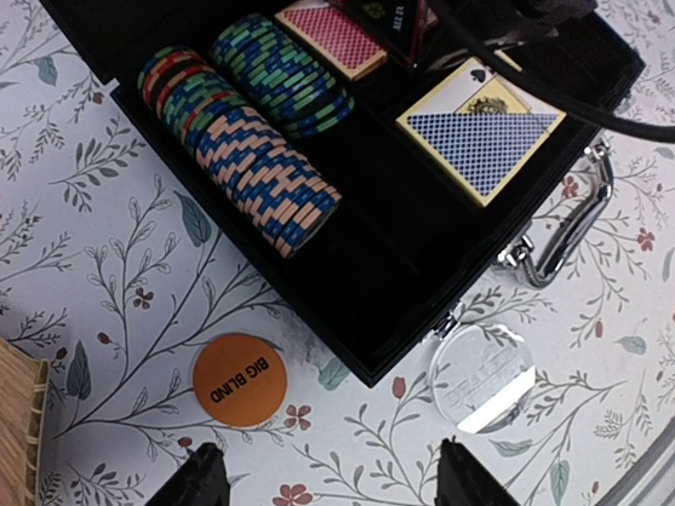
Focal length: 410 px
[INFO] distance from camera to the red deck near [332, 36] (centimeters): 21.2
[INFO] the blue deck near [480, 133] range from camera (centimeters): 20.7
[INFO] larger camera distance point [627, 51] or point [273, 243]: point [627, 51]
[INFO] Distance (the red deck near [332, 36], point [627, 51]) (centimeters): 21.6
[INFO] 3D dist point [273, 243] to point [201, 435] (centimeters): 10.9
